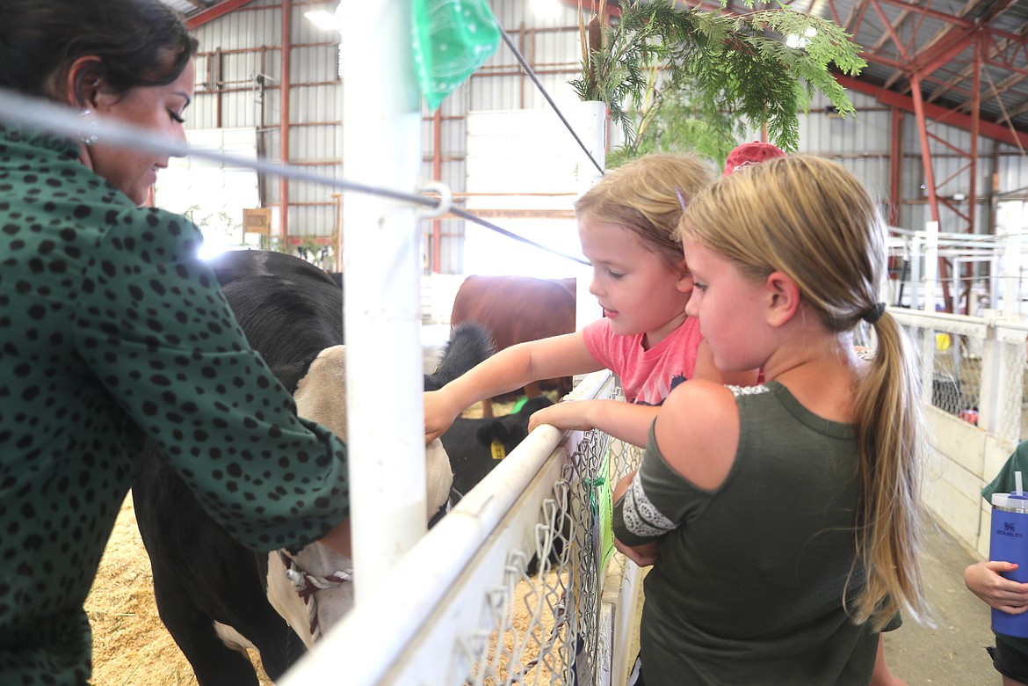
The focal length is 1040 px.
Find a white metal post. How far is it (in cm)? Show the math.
Location: (585, 181)
Edge pixels: (576, 383), (593, 101)
Span in the image = √((593 - 576)² + (383 - 101)²) = 283 px
Real span ≈ 76.3 cm
Depth = focal length · real span / span in the image = 1040 · 76.3 / 283 = 280.4 cm
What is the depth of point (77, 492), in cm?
130.5
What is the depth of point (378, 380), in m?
1.259
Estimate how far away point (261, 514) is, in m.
1.333
